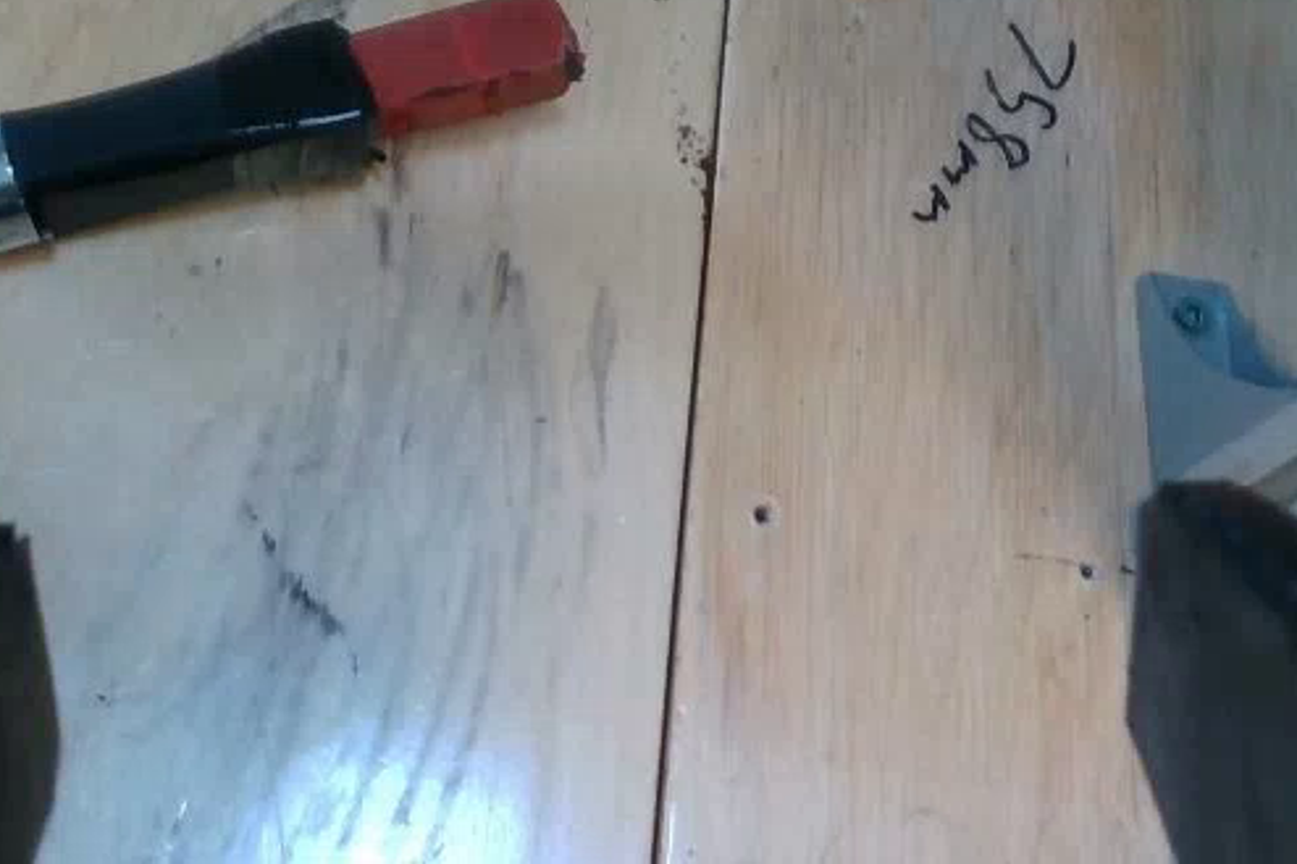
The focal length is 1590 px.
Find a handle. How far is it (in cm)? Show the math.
Pixel: (274, 114)
Edges: (19, 186), (367, 86)
Span in the image = √((367 - 19)² + (186 - 86)²) = 362 px
Actual span ≈ 7.1 cm
Distance from the camera = focal length · actual span / span in the image = 1590 · 7.1 / 362 = 31.2 cm
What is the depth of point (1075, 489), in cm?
33.8
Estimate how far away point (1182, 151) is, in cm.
38.2
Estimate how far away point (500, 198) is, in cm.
34.9
